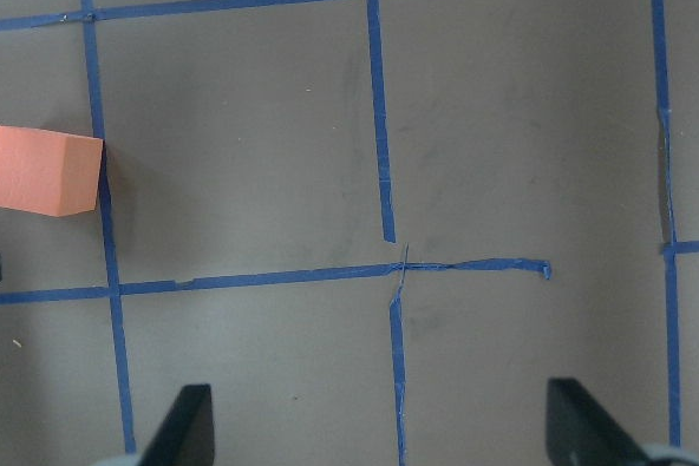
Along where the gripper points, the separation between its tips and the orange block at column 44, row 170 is 25.5 centimeters.
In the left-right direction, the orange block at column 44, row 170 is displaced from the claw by 23.3 centimeters left.
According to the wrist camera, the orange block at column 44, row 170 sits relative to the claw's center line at 5.1 centimeters up.
